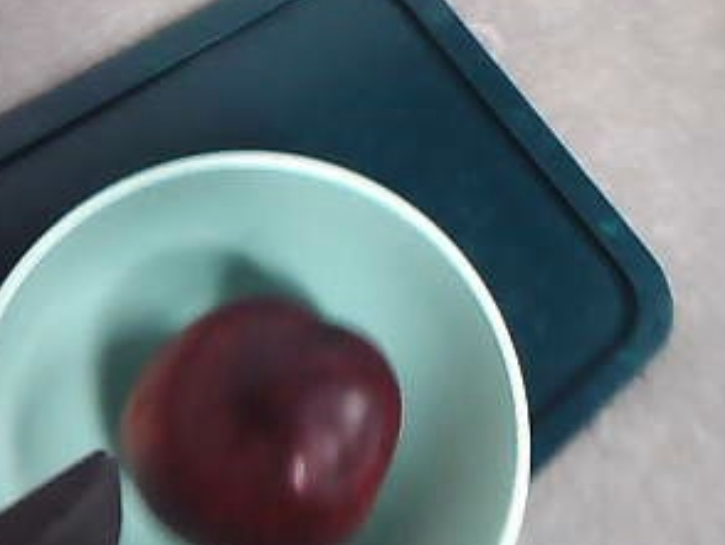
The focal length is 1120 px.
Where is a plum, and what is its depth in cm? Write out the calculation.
Position in the image: (262, 432)
Endpoints: (147, 369), (376, 494)
Apparent size = sqrt((376 - 147)^2 + (494 - 369)^2) = 261 px
Real size: about 6.0 cm
Distance = focal length * real size / apparent size = 1120 * 6.0 / 261 = 25.7 cm
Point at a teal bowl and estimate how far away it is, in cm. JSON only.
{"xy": [452, 541], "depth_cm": 25.7}
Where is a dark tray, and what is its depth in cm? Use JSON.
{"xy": [477, 146], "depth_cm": 34.7}
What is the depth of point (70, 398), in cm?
27.3
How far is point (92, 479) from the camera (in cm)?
11.4
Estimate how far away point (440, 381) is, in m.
0.278
